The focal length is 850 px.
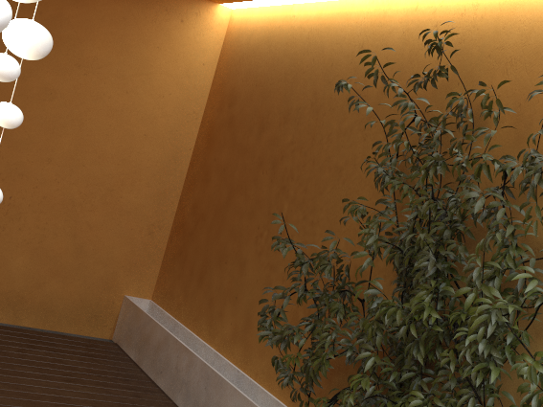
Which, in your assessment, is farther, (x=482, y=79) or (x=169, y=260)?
(x=169, y=260)

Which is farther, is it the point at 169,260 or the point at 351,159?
the point at 169,260

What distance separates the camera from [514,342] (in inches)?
137

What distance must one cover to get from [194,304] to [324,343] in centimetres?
267

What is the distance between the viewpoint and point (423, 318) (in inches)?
141

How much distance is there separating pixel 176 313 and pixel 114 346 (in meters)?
0.63

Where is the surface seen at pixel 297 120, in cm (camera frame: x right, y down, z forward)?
(18, -58, 588)

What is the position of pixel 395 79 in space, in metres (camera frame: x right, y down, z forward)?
(0.73, -0.73, 5.00)

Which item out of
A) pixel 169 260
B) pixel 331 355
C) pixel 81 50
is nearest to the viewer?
pixel 331 355

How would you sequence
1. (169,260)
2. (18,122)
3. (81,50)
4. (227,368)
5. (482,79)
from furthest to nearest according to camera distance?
(169,260) > (81,50) > (227,368) > (482,79) > (18,122)

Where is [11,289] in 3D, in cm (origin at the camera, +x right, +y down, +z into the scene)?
(-208, 69, 677)

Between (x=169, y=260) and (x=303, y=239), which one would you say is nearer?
(x=303, y=239)

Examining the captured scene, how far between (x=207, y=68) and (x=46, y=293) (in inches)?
90.8

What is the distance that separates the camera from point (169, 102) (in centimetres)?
713

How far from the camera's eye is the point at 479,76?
4383 mm

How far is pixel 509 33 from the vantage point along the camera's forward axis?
14.0ft

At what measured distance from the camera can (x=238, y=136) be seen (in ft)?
21.7

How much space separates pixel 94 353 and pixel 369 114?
299cm

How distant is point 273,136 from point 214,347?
159 cm

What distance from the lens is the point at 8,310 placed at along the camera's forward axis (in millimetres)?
6783

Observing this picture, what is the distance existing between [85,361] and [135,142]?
1.85m

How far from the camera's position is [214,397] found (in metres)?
5.49

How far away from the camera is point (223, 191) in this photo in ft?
21.7
